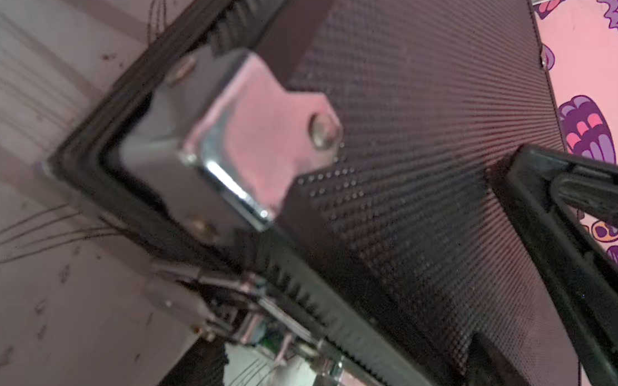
> Tell me the distance from the viewpoint to the point at 78,225.
91mm
> farther from camera: the point at 475,182 or the point at 357,100?
the point at 475,182
> Depth estimate for the point at 564,226, please.
106mm
> Does the point at 417,160 sit beyond the 200mm mark from the camera?
no
